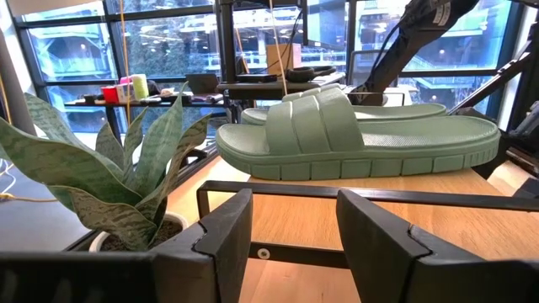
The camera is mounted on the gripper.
> Would nudging the potted plant leftward in the camera's view give it more room from the green slide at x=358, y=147?
yes
> In this photo, which edge of the potted plant faces toward the green slide: right or left?
right
> If the robot collected items in top-down order as shown in the photo, which of the potted plant or the green slide would be collected earlier?
the green slide
